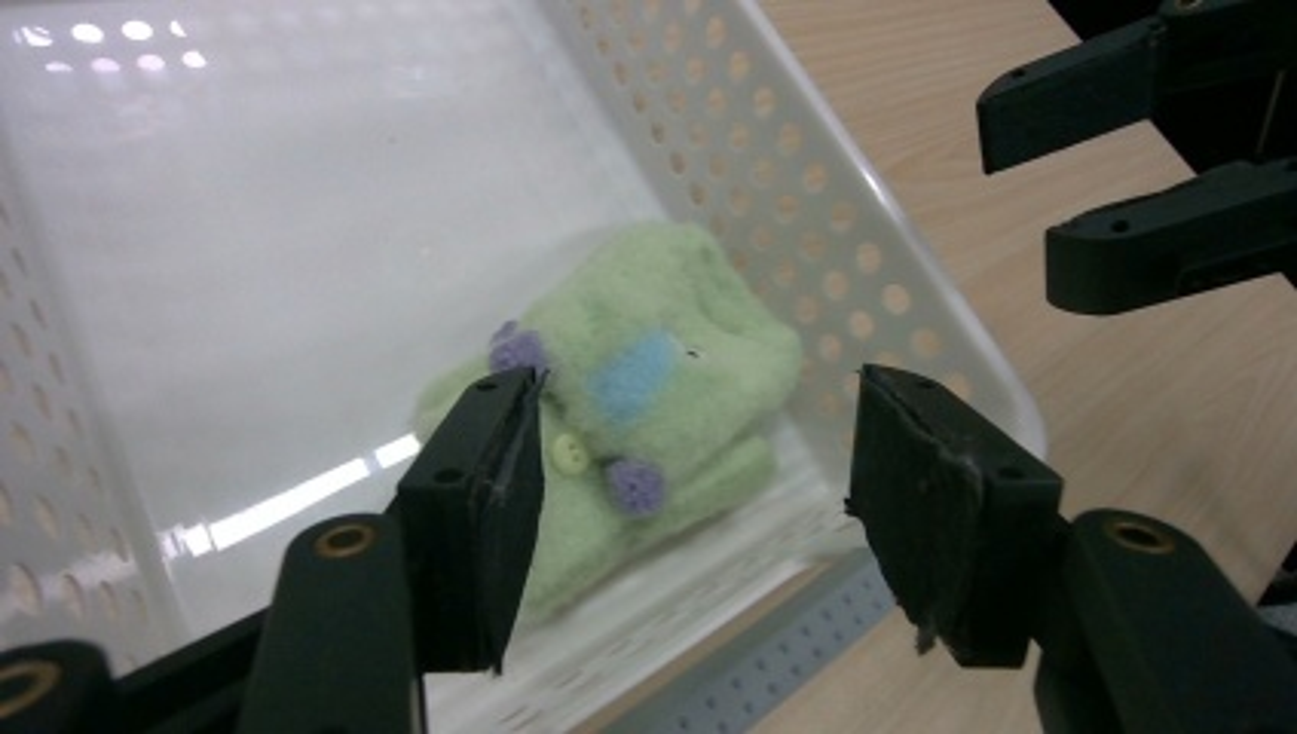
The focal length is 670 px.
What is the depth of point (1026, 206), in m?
0.357
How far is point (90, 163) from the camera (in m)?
0.196
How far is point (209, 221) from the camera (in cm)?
20.1
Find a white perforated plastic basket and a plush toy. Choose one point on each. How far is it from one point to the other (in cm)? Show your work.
White perforated plastic basket: pixel (313, 175), depth ≈ 22.0 cm
Plush toy: pixel (659, 344), depth ≈ 18.0 cm
Offset across the image ≈ 12.8 cm
Depth offset = 22.0 - 18.0 = 4.0 cm
Distance = sqrt(offset across the image^2 + depth offset^2) = sqrt(12.8^2 + 4.0^2) = 13.4 cm
